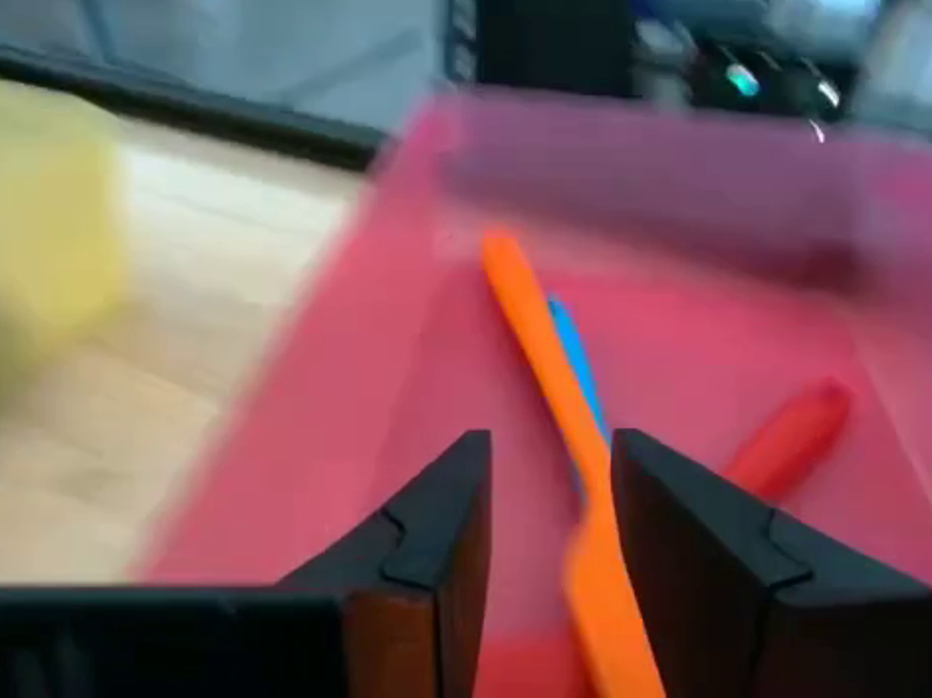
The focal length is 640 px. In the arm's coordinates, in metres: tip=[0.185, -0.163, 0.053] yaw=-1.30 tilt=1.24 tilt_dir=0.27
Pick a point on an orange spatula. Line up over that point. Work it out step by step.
Orange spatula: at (548, 365)
Where the gripper would land: (529, 631)
Offset right in the image: about 0.009 m
Offset up in the image: about 0.078 m
Image right, in the arm's axes = (cos(yaw), sin(yaw)) = (cos(-1.30), sin(-1.30)) = (0.267, -0.964)
Image up, in the arm's axes = (-sin(yaw), cos(yaw)) = (0.964, 0.267)
Move = offset right * image right + offset up * image up = 0.009 * (0.267, -0.964) + 0.078 * (0.964, 0.267) = (0.078, 0.012) m
Goal = tip + move = (0.185, -0.163) + (0.078, 0.012) = (0.263, -0.151) m
Length of the move = sqrt(0.078^2 + 0.012^2) = 0.079 m
Lined up before moving (within 0.02 m)? 0.079 >= 0.02, so no
